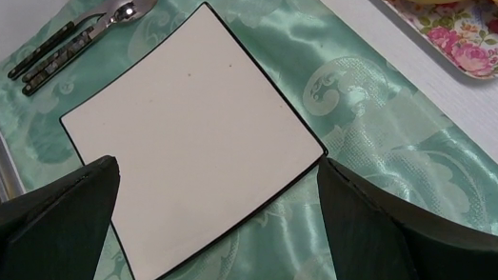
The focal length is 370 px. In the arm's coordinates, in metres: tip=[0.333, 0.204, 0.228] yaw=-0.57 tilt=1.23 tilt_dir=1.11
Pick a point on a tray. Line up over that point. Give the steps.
Tray: at (484, 42)
Spot straight below the gripper: (291, 214)
Gap right in the image ≈ 0.178 m
Gap up in the image ≈ 0.146 m
Image right, in the arm's axes = (cos(yaw), sin(yaw)) = (cos(-0.57), sin(-0.57)) = (0.842, -0.540)
Image up, in the arm's axes = (-sin(yaw), cos(yaw)) = (0.540, 0.842)
Move = gap right * image right + gap up * image up = 0.178 * (0.842, -0.540) + 0.146 * (0.540, 0.842) = (0.229, 0.027) m
Goal = tip + move = (0.333, 0.204) + (0.229, 0.027) = (0.562, 0.231) m
Length of the move = sqrt(0.229^2 + 0.027^2) = 0.231 m
Lined up to begin with (within 0.02 m)? 0.231 >= 0.02, so no
